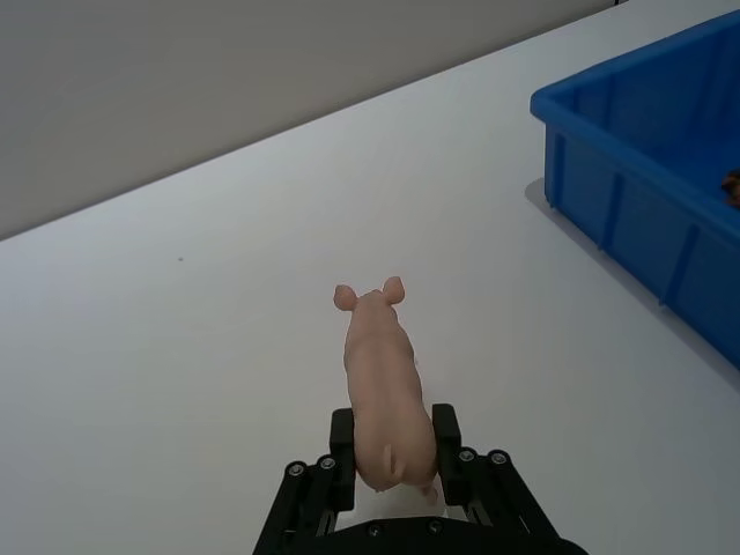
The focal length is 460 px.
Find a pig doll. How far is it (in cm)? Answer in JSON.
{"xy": [394, 433], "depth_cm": 15.1}
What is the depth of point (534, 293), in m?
0.248
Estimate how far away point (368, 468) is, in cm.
15.0
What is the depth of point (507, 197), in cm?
30.2
